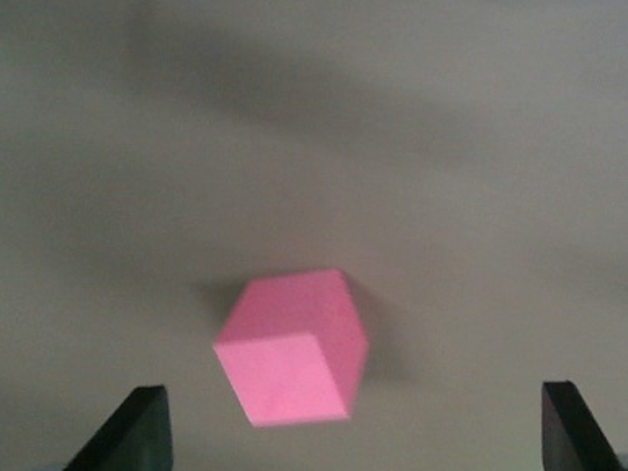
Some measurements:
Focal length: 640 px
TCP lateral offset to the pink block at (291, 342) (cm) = left by 4.3
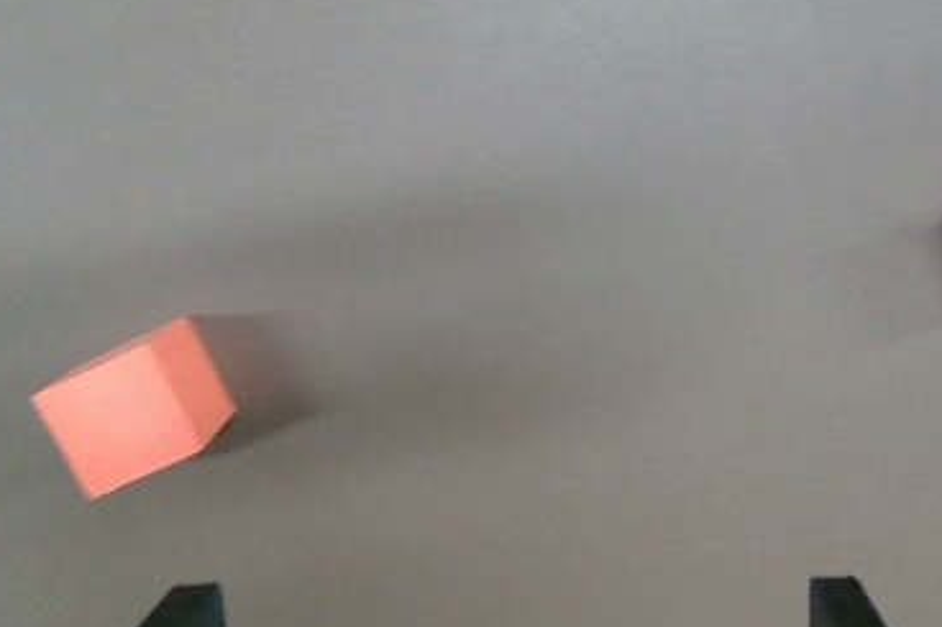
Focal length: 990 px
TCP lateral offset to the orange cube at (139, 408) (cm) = left by 20.2
